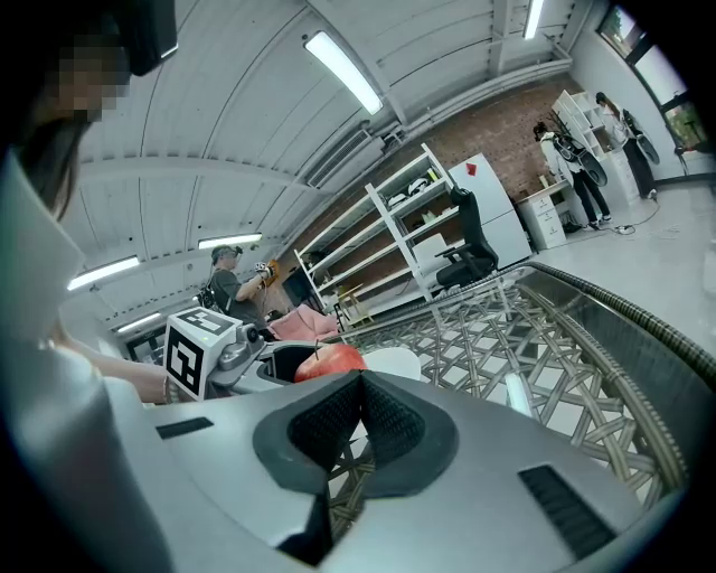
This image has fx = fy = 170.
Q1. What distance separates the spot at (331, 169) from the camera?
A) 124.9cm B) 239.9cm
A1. B

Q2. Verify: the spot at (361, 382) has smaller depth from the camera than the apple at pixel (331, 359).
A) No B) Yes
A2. B

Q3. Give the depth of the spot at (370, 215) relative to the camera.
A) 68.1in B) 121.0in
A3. B

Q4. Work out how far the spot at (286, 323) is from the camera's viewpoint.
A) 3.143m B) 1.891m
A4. B

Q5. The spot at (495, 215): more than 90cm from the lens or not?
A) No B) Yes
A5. B

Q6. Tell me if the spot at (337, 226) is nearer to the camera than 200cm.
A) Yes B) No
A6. B

